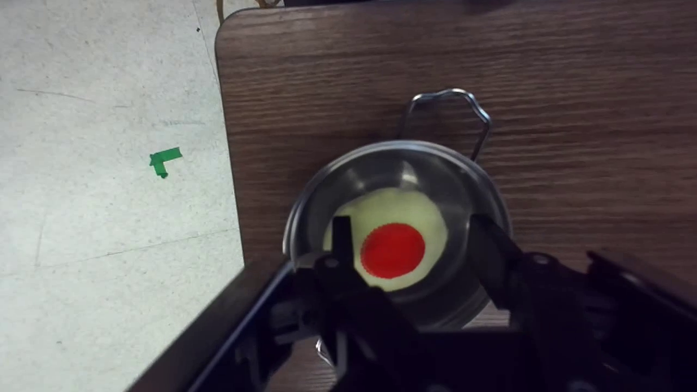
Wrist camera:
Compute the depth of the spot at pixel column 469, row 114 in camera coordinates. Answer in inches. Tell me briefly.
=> I'd estimate 7.2 inches.
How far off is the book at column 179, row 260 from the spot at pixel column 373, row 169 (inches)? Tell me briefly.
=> I can't answer that: there isn't a book in the photo.
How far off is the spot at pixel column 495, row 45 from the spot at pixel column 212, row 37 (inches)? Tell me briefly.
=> Looks like 30.4 inches.
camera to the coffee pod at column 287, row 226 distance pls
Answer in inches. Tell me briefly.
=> I can't tell, because I don't see any coffee pod.
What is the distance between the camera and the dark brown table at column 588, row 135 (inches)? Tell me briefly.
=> Somewhere near 7.3 inches.
